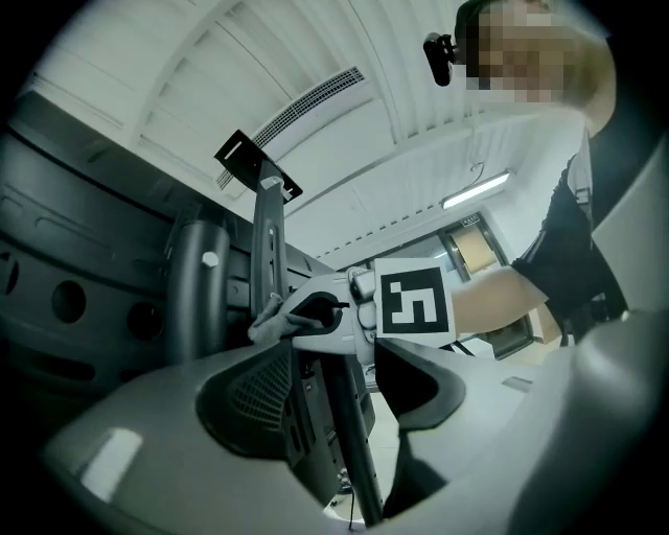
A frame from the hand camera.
### Does the point at column 317, row 400 lie farther from the camera than the point at column 285, row 205?
No

### I'm wondering how far the point at column 285, row 205 is from the point at column 368, row 180.
Approximately 1.09 m.

### What is the distance between the camera and the point at column 285, row 295?
Estimated at 0.24 m.

